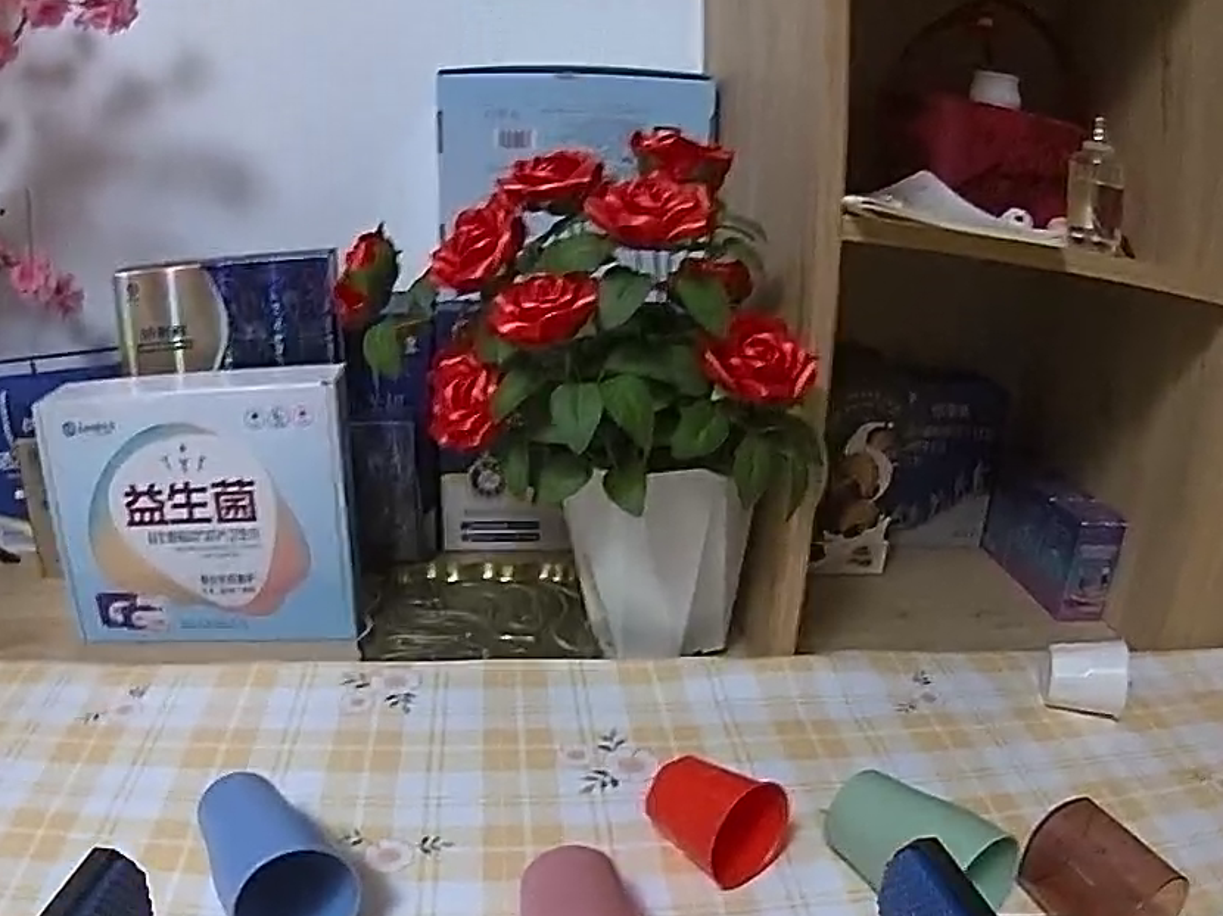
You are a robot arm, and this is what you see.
Question: I'm about to grab the red cup @ x=724, y=818. How wide is it? Roughly is fine.
Answer: 55 mm

Question: Depth to the red cup @ x=724, y=818, please. Roughly is fine.
Answer: 511 mm

Question: For this image, determine the depth of the green cup @ x=871, y=818. Roughly is fine.
Answer: 466 mm

